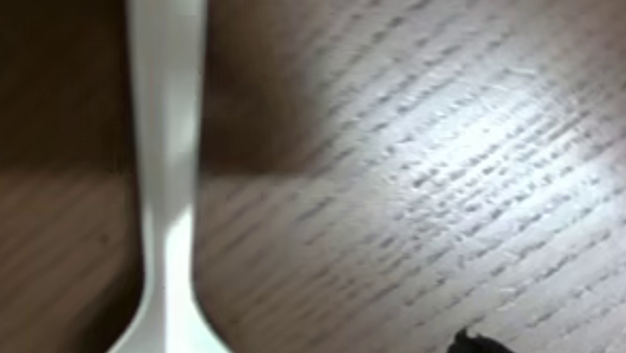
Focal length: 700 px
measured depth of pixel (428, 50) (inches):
5
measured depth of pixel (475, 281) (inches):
6
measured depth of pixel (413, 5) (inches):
5
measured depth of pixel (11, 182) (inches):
5
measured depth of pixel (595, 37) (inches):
5
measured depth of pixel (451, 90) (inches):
5
